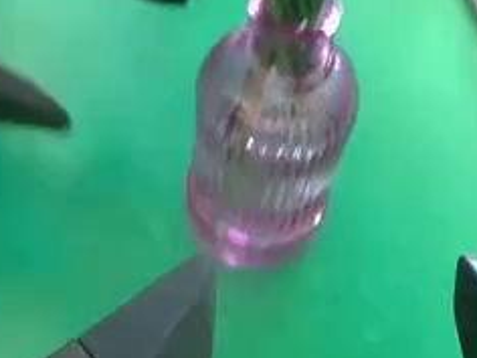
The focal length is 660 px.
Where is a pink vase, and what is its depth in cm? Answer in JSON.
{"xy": [277, 79], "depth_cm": 21.0}
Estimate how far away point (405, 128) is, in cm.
35.9
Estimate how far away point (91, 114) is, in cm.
32.9
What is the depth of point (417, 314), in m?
0.298
